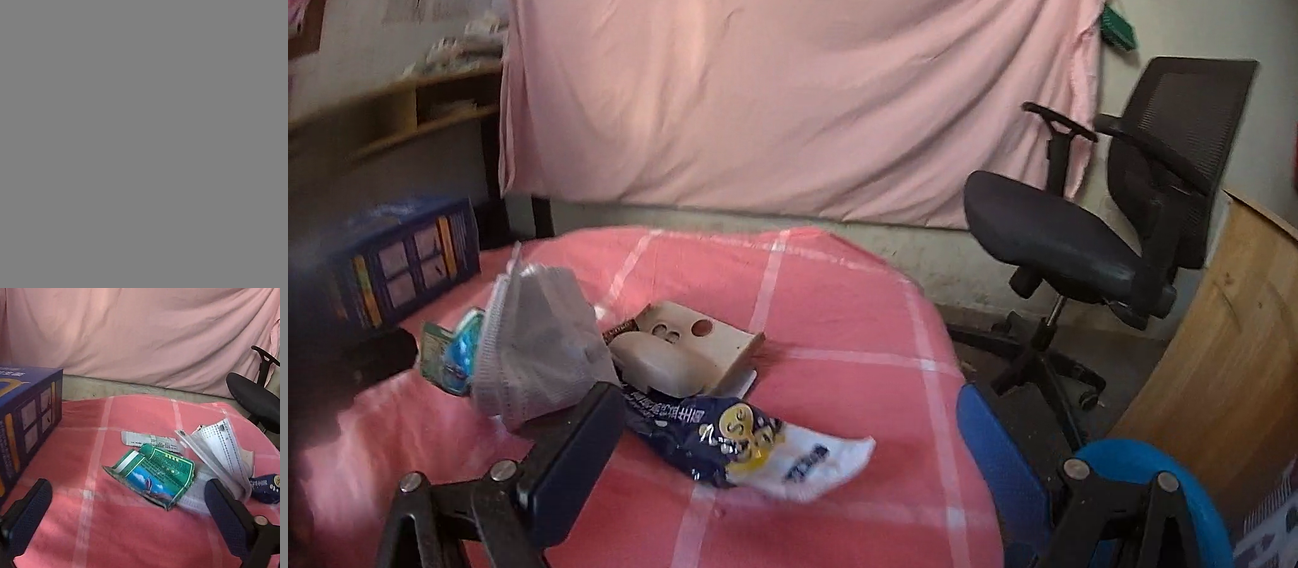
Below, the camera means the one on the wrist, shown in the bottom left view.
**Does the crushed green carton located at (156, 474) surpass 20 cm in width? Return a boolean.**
False

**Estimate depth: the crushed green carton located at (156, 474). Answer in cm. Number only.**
16.7

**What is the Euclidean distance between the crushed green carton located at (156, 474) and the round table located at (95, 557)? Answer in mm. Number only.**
91

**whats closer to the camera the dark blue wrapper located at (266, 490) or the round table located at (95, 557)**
round table

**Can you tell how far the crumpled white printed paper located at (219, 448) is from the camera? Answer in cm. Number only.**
14.7

